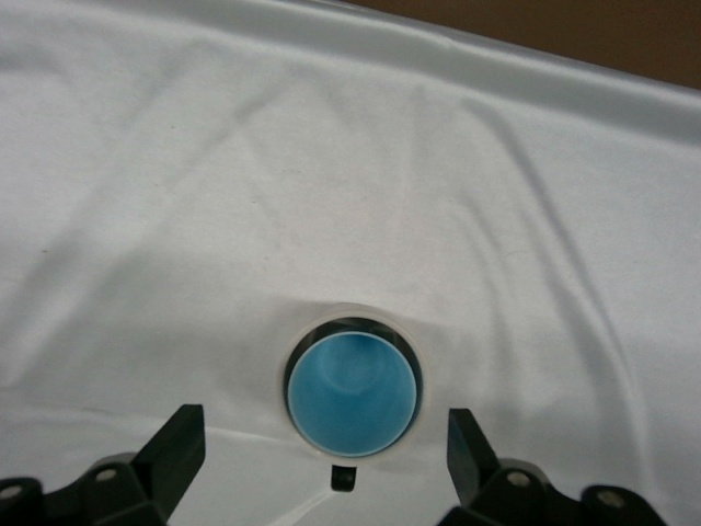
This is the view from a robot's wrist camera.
Operator: Could you estimate how far the surface at column 680, row 427 is from the camera?
A: 121.7 cm
B: 34.1 cm
C: 64.4 cm
Robot: B: 34.1 cm
Operator: Calculate the distance from the surface at column 680, row 427 to the surface at column 561, row 151.
A: 78.7 cm
B: 24.3 cm
C: 43.8 cm
Robot: B: 24.3 cm
Operator: Can you tell how far the surface at column 602, row 114 is from the camera?
A: 18.4 cm
B: 61.9 cm
C: 33.7 cm
Robot: C: 33.7 cm
